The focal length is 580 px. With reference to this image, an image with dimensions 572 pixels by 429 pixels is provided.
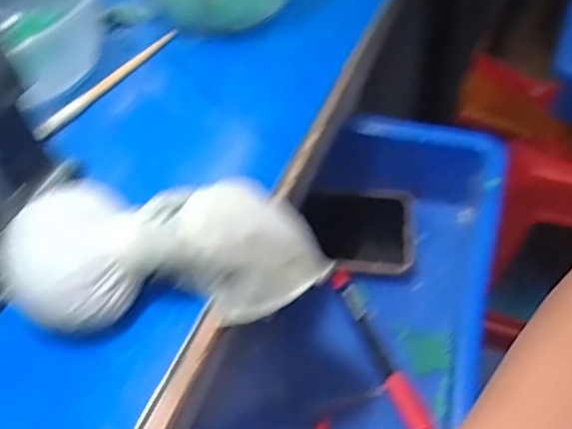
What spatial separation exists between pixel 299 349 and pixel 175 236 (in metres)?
0.180

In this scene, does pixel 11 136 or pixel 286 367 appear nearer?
pixel 11 136

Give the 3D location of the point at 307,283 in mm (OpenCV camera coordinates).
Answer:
(10, 33, 274)

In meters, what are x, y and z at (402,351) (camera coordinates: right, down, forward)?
(0.079, 0.093, 0.390)

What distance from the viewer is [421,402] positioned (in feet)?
1.213

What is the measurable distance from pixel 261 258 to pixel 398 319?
0.180 m

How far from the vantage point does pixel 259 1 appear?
38.1cm

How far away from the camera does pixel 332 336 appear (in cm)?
40.6

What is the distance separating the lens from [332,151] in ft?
1.452

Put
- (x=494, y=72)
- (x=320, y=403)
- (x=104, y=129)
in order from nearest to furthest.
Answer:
(x=104, y=129) < (x=320, y=403) < (x=494, y=72)

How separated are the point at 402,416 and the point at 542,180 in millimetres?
410

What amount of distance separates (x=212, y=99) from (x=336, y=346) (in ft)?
0.618

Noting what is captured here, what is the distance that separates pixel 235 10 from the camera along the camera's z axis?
0.378 m

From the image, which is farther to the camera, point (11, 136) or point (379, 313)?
point (379, 313)

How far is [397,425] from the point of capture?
36.7cm

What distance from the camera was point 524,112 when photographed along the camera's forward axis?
25.75 inches

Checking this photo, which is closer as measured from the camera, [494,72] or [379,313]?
[379,313]

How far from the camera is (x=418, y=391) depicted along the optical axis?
374mm

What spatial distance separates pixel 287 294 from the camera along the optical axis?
10.51 inches

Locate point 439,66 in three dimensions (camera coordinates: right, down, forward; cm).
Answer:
(24.2, -23.3, 91.0)

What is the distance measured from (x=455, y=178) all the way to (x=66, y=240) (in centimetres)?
28.4

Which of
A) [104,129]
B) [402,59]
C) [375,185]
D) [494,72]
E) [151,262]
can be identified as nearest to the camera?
[151,262]

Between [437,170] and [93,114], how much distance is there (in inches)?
9.67
